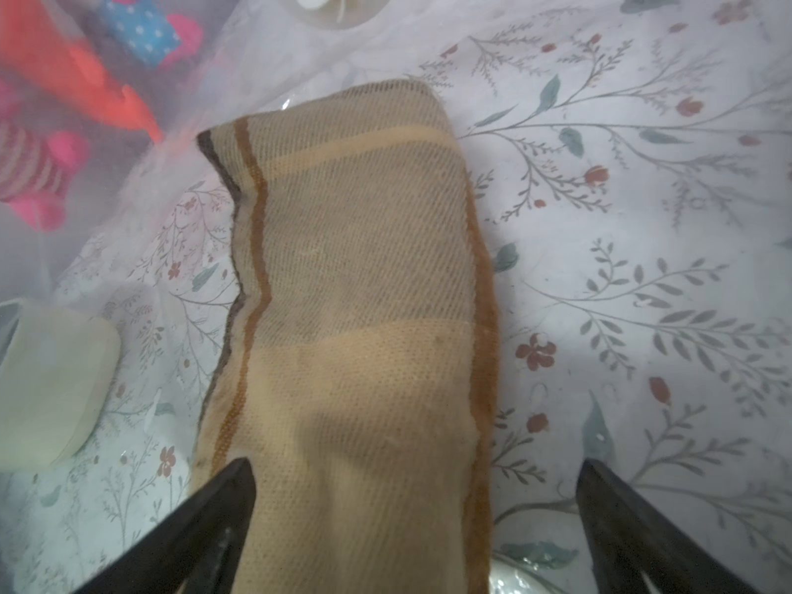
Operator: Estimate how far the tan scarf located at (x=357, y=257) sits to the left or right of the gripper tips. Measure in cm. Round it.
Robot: Close to 3 centimetres left.
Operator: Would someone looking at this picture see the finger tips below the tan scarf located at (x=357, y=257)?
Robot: Yes.
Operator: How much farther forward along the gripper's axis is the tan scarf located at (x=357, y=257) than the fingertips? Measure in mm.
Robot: 76 millimetres forward.
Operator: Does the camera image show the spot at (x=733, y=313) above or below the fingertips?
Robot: In the camera image, the spot at (x=733, y=313) is above the fingertips.
